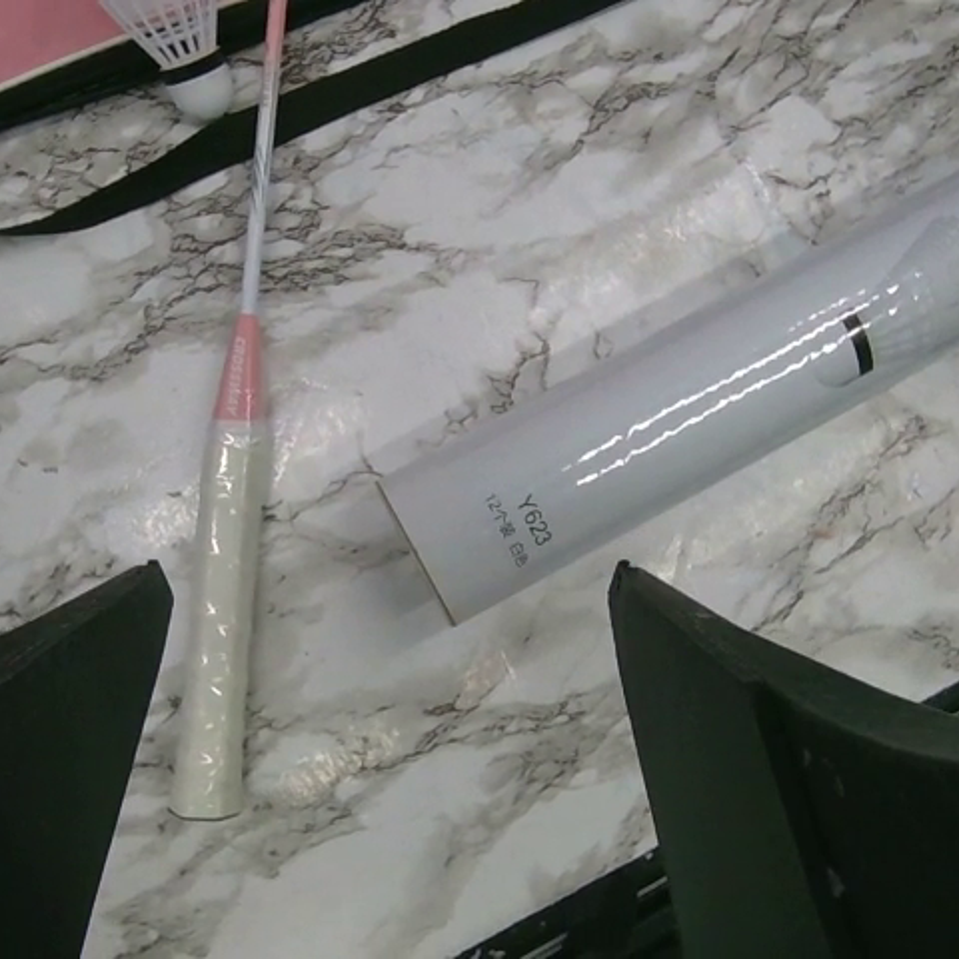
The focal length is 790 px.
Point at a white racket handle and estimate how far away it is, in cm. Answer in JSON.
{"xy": [240, 454], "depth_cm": 31.7}
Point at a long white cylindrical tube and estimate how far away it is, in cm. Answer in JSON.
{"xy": [630, 438], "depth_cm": 28.4}
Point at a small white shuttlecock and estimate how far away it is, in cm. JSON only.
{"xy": [172, 30], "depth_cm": 30.5}
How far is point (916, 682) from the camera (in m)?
0.356
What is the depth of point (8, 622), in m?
0.335
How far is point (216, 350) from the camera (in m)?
0.340
